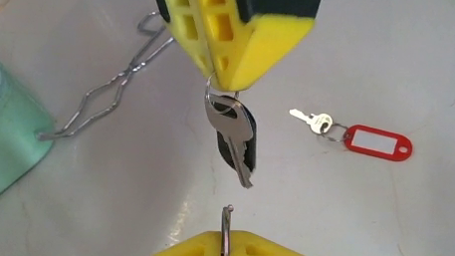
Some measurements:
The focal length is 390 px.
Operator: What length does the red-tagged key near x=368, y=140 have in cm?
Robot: 4.8 cm
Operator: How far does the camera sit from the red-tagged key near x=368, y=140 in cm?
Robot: 29.3 cm
